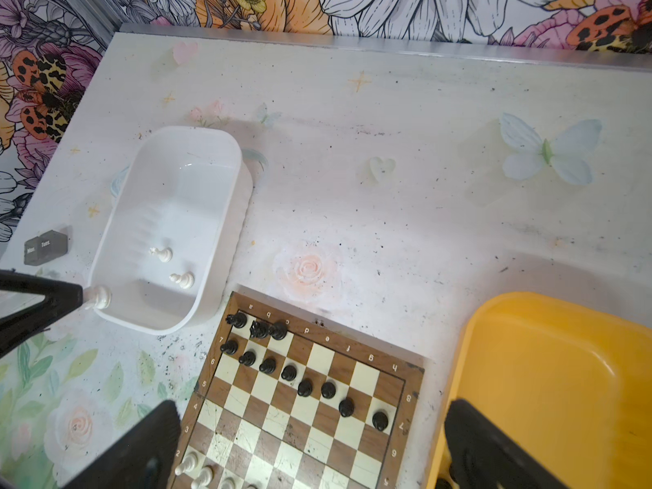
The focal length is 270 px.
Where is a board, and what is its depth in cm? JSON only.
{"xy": [272, 439], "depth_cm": 29.9}
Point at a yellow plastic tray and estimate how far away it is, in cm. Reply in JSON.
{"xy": [585, 386], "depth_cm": 26.0}
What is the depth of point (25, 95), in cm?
50.4
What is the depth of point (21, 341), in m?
0.163
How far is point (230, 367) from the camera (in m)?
0.327
